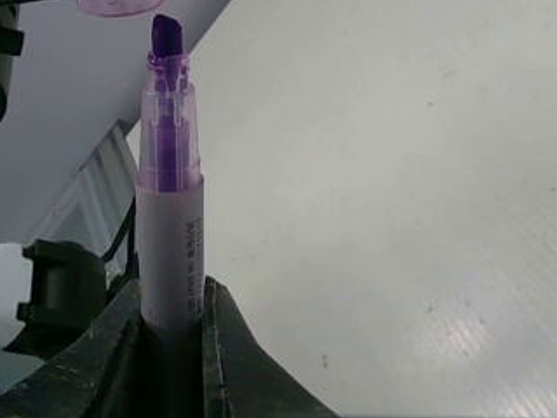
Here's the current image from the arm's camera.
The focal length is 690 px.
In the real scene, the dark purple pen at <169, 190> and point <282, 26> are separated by 21.7 inches, point to point.
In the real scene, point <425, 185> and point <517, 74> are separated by 3.5 inches, point to point.
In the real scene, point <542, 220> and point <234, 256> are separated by 9.9 inches, point to point.
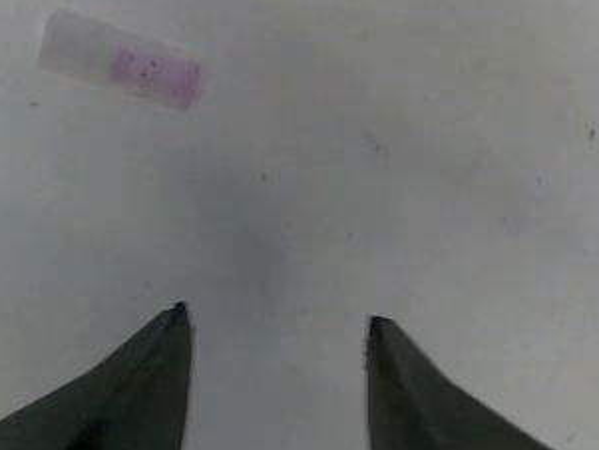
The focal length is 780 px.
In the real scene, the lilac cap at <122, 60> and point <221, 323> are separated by 3.3 inches, point to point.
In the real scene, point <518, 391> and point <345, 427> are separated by 2.7 inches, point to point.
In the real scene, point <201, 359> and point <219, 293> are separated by 0.9 inches, point to point.
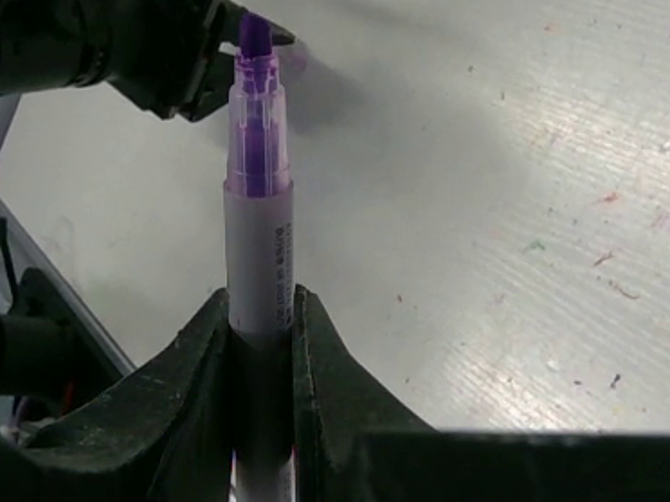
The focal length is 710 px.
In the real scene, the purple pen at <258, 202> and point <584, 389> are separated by 9.8 inches, point to point.
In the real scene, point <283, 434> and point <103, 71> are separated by 10.8 inches, point to point.
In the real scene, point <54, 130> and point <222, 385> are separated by 24.3 inches, point to point.
